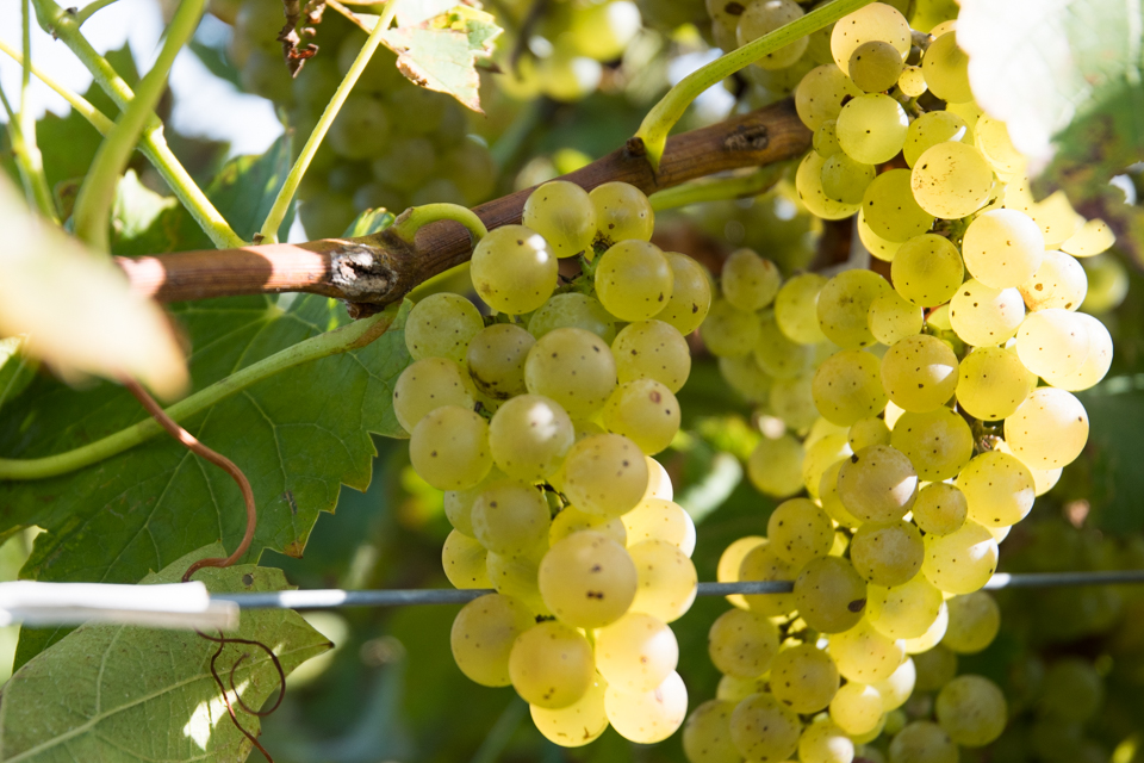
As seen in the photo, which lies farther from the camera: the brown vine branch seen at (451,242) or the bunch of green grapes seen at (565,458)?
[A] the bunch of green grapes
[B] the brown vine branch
B
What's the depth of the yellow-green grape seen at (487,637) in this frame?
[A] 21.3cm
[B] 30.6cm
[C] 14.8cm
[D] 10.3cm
A
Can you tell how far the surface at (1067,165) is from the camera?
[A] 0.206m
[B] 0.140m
A
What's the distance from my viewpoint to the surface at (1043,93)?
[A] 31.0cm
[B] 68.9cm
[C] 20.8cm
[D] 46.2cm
C
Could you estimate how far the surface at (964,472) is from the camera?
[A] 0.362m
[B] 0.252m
B
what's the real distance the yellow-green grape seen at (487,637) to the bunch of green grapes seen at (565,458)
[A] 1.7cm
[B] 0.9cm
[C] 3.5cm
C
